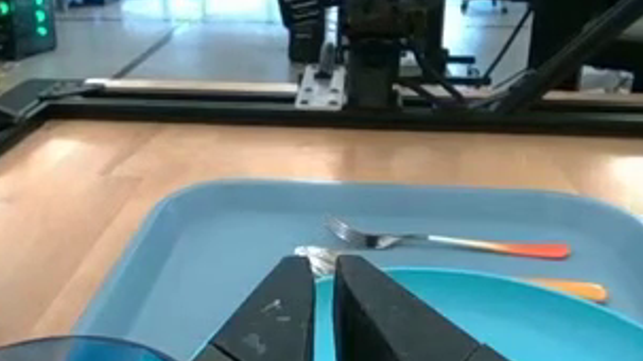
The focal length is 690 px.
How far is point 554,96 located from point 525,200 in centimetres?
31.0

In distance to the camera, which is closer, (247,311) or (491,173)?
(247,311)

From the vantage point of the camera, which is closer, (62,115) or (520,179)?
(520,179)

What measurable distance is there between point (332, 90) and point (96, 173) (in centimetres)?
30.0

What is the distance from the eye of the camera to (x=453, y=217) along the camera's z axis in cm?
54.0

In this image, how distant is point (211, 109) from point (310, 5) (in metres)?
0.219

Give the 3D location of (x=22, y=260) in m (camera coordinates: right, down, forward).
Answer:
(-0.210, 0.056, 0.465)

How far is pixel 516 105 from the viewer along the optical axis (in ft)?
2.430

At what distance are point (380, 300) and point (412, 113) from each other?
2.202ft

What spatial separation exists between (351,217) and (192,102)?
307mm

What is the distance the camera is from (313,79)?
822 mm

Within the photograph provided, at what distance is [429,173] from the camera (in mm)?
637

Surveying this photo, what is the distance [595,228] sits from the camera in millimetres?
528

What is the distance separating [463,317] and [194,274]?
0.576 feet

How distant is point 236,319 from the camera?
0.082 metres

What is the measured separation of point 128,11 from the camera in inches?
197.29

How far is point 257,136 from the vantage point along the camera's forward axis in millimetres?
721

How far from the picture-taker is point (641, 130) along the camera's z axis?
29.20 inches

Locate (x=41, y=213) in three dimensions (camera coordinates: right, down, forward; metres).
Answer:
(-0.225, 0.026, 0.534)

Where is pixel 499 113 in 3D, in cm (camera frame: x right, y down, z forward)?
(18.6, -7.1, 74.4)

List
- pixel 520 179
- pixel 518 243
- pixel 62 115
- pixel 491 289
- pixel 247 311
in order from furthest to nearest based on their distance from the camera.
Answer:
pixel 62 115 → pixel 520 179 → pixel 518 243 → pixel 491 289 → pixel 247 311

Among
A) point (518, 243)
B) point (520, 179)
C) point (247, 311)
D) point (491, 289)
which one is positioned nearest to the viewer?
point (247, 311)

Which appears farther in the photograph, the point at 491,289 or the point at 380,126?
the point at 380,126
